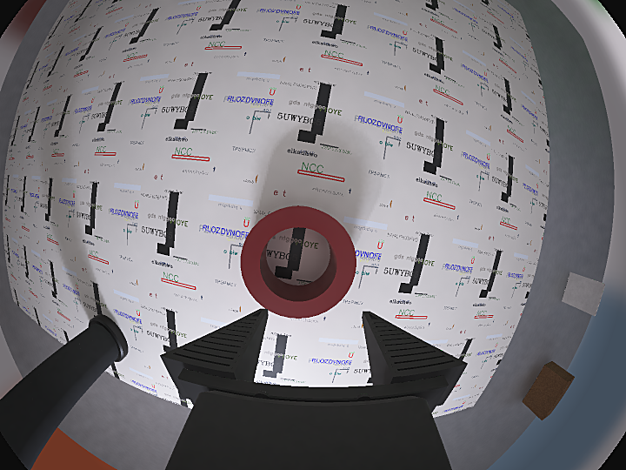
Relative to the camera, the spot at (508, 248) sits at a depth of 29.4 cm.
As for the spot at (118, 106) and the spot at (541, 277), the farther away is the spot at (541, 277).
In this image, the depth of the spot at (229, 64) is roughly 22.8 cm.
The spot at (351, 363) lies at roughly 29.9 cm from the camera.
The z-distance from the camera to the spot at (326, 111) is 24.8 cm.
